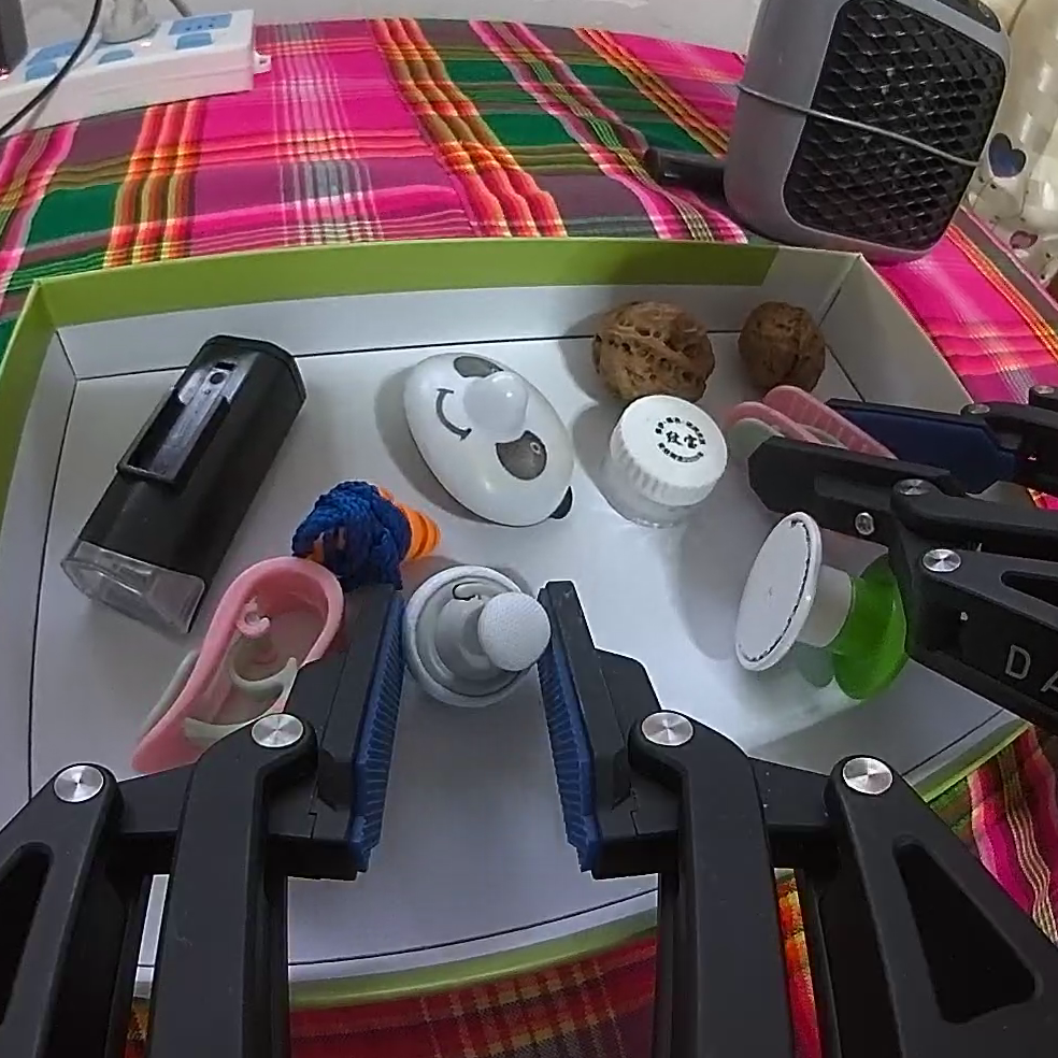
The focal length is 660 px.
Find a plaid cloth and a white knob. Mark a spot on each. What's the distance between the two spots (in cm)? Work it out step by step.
Plaid cloth: at (394, 127), depth: about 26.4 cm
White knob: at (496, 399), depth: about 13.5 cm
Gap in the image plane: about 13.1 cm
Depth gap = 26.4 - 13.5 = 12.9 cm
Distance = sqrt(gap in the image plane^2 + depth gap^2) = sqrt(13.1^2 + 12.9^2) = 18.4 cm
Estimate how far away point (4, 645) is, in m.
0.10
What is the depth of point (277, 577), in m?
0.11
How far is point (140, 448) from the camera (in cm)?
12.0
